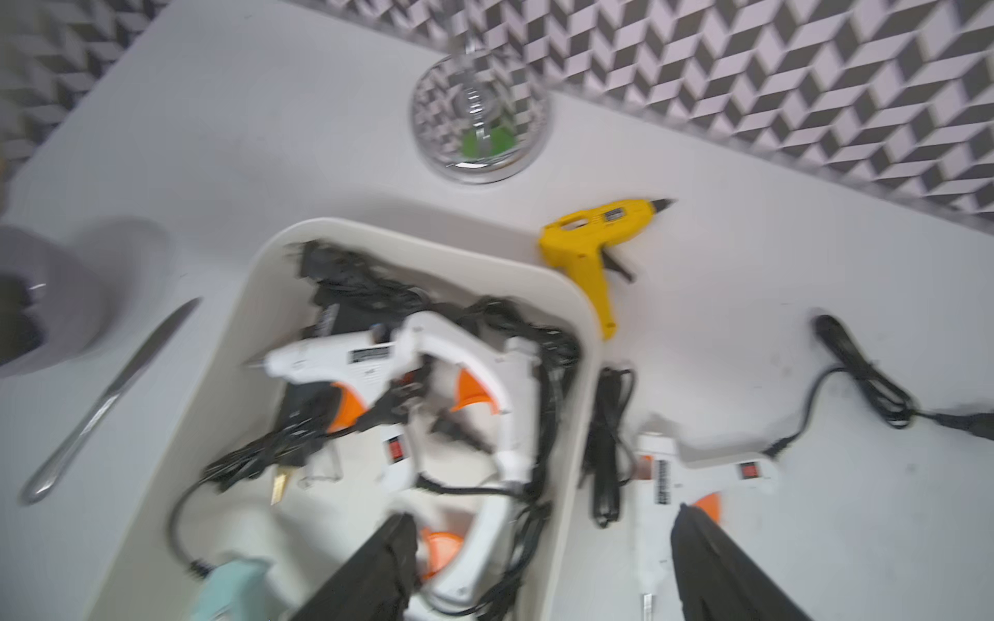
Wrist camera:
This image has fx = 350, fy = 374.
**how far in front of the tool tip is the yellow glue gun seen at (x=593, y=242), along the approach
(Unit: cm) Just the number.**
25.6

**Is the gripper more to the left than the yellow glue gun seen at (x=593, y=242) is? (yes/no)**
yes

